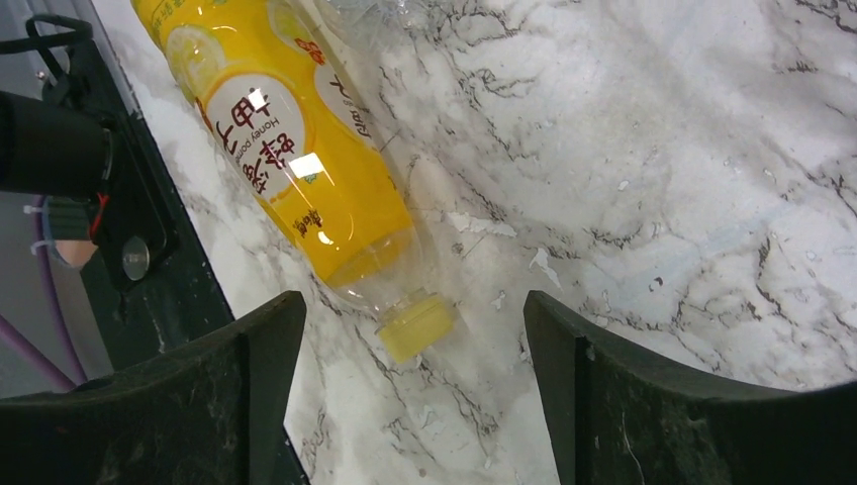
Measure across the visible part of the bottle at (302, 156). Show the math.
Actual size ≈ 6.1 cm
Edge pixels: (252, 191), (365, 114)
Apparent size = √((365 − 252)² + (191 − 114)²) = 137 px
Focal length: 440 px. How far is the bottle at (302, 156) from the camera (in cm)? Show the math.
Depth = focal length × actual size ÷ apparent size = 440 × 6.1 ÷ 137 = 19.6 cm
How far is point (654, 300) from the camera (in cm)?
16.8
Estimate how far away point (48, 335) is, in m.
0.359
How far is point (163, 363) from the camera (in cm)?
8.8
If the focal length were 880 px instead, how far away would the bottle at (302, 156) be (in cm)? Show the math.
Depth = focal length × actual size ÷ apparent size = 880 × 6.1 ÷ 137 = 39.2 cm
